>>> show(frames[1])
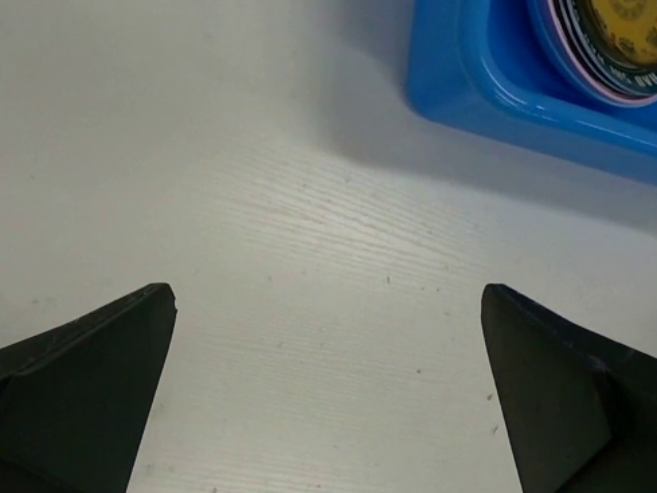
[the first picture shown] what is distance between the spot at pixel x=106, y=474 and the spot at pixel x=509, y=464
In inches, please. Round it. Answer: 15
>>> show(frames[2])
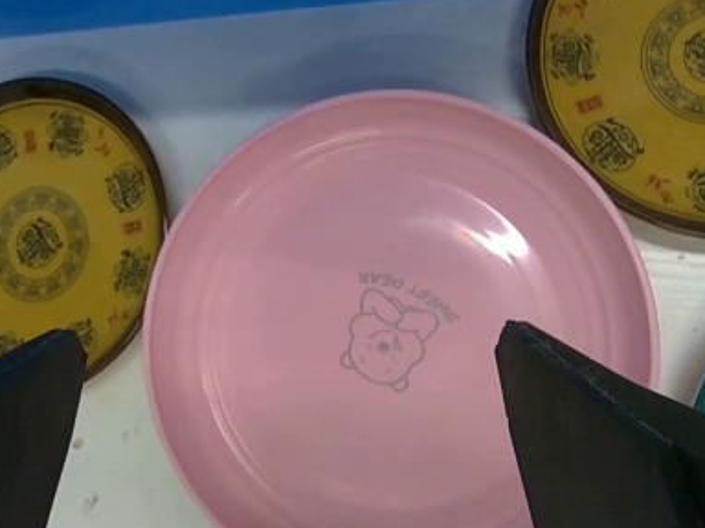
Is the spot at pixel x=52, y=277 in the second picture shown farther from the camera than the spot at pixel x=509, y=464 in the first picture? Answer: No
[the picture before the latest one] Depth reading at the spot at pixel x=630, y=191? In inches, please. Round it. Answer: 19
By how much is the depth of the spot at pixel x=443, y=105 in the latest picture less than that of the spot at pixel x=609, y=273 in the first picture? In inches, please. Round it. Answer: 7
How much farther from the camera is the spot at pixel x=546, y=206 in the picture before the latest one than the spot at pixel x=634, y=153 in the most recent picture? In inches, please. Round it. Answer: 6
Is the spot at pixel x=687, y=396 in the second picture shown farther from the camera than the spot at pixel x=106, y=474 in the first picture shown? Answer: Yes
